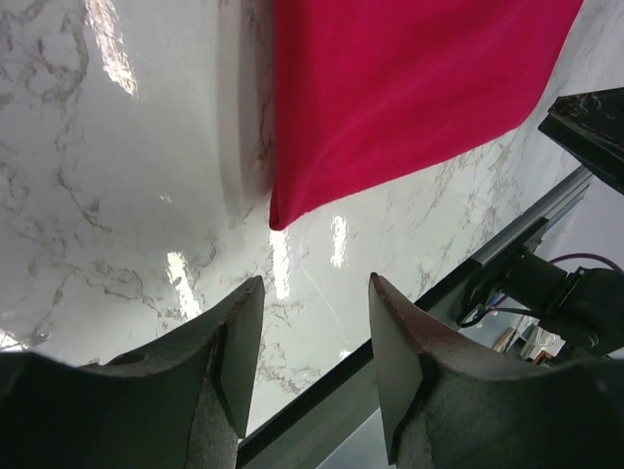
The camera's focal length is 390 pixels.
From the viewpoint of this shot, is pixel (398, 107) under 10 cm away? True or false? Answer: false
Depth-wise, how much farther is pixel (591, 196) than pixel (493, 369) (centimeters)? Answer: approx. 60.5 cm
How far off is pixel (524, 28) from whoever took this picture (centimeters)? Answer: approx. 19.9 cm
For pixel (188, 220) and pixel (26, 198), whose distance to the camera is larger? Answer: pixel (188, 220)
